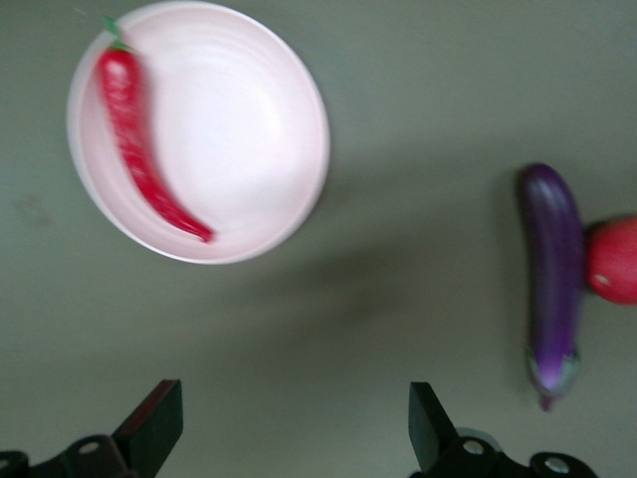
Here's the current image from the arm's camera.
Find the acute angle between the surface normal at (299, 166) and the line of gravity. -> 26°
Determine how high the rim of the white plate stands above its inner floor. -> 2 centimetres
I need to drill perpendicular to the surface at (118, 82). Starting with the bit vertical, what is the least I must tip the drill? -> 13°
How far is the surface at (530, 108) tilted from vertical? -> 90°
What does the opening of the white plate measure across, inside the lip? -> 19 centimetres
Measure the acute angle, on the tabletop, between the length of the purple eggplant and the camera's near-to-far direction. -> 9°
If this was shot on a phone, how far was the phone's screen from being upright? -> 76°
